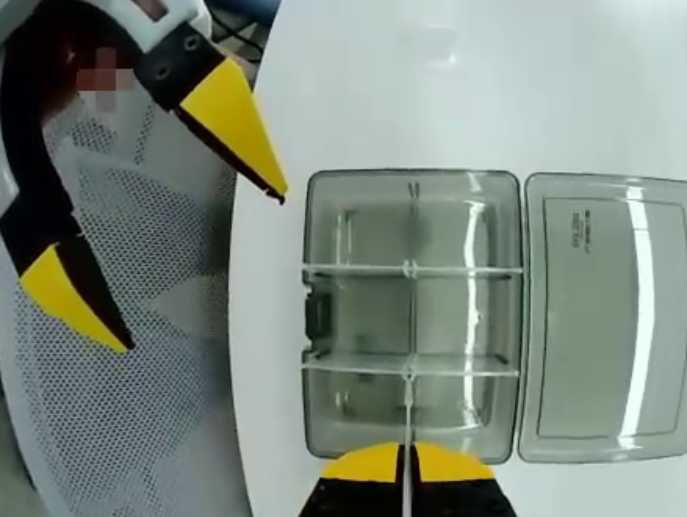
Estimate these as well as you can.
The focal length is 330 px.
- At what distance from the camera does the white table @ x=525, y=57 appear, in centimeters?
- 21.1 centimeters.
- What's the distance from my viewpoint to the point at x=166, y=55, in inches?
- 3.1 inches.
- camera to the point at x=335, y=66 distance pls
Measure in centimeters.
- 24.7 centimeters.
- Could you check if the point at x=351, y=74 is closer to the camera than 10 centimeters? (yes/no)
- No.
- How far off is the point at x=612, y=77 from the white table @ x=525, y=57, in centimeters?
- 8.9 centimeters.
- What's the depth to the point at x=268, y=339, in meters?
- 0.229 meters.
